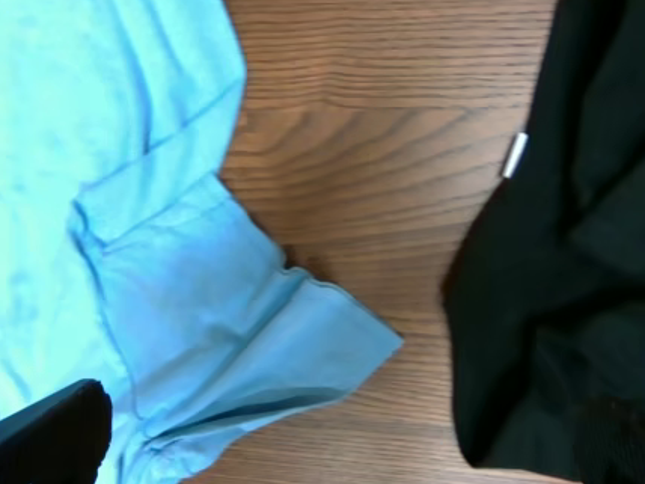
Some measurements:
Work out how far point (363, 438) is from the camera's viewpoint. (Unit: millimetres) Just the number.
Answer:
316
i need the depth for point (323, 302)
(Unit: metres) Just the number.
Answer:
0.303
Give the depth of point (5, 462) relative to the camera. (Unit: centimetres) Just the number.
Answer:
7.0
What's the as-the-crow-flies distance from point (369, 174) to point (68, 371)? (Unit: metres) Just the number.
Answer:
0.229
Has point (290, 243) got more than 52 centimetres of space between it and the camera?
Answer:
no
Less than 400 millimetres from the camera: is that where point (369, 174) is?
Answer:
yes
